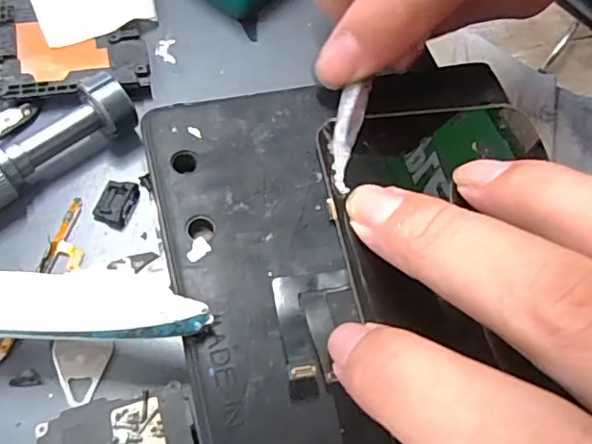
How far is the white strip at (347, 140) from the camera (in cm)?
15.0
